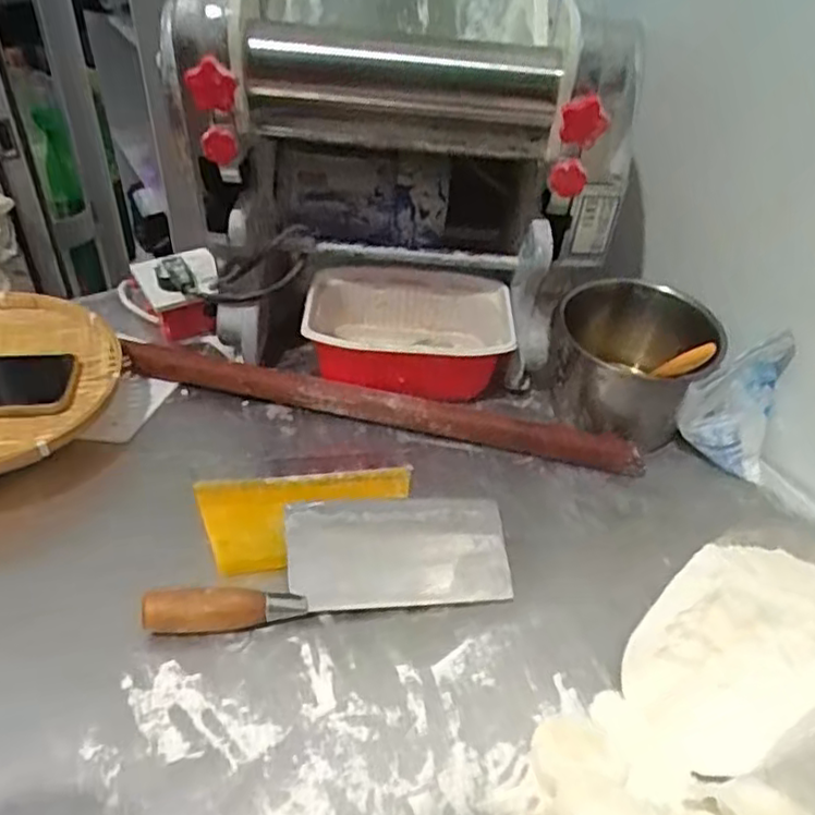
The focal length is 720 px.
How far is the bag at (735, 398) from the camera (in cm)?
66.4
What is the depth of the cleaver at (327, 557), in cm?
57.4
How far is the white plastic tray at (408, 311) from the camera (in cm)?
74.3
